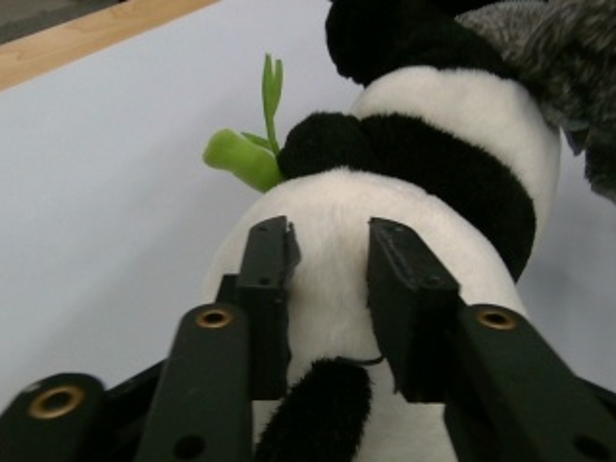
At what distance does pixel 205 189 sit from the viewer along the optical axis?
280mm

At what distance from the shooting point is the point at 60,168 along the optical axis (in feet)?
0.852

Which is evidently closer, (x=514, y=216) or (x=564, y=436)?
(x=564, y=436)

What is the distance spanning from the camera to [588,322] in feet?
0.973

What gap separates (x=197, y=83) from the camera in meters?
0.353

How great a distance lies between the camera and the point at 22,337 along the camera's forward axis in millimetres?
191

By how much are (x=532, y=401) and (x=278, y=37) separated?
0.449 m

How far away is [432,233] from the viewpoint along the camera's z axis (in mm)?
110

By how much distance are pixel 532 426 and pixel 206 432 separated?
39 millimetres

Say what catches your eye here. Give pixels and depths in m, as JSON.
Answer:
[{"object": "white plush", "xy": [451, 124], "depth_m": 0.155}]

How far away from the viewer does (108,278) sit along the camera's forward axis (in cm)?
22.2

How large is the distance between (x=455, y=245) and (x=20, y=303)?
0.206 meters

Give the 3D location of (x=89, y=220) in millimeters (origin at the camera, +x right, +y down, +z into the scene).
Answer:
(-129, -6, 241)

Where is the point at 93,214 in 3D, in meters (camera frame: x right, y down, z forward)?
(-0.128, -0.010, 0.244)

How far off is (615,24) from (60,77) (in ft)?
1.127

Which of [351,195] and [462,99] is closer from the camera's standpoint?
[351,195]

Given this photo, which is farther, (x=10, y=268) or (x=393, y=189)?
(x=10, y=268)

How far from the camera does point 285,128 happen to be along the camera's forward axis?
34.6 cm
